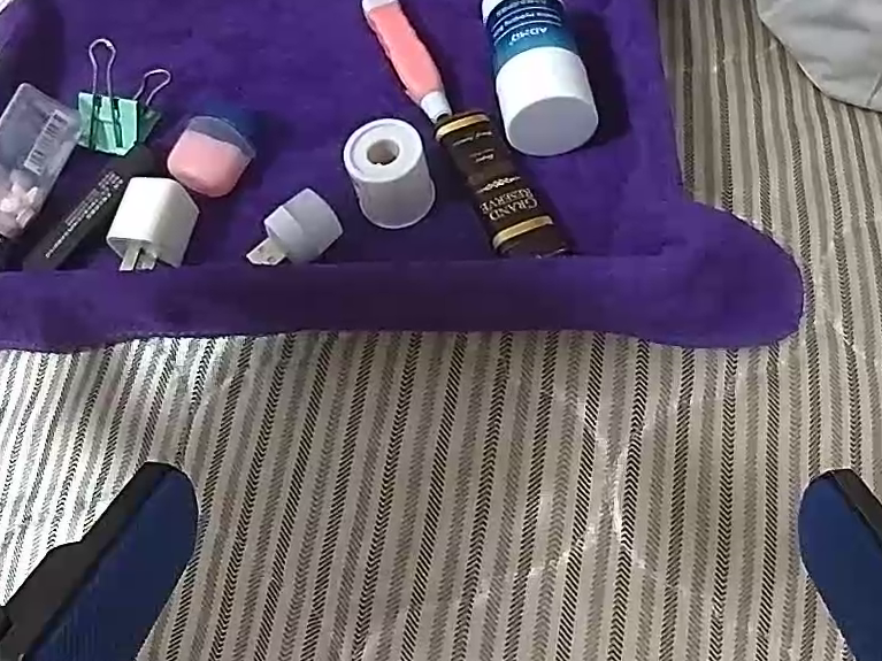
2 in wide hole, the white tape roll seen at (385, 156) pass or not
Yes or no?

Yes.

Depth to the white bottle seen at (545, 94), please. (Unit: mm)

251 mm.

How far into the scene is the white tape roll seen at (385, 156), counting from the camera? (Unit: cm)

25.7 cm.

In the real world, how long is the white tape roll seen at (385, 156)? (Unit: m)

0.041 m.

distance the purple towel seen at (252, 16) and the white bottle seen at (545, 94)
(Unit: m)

0.180 m.

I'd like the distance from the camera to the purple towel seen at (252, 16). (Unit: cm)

33.4 cm.

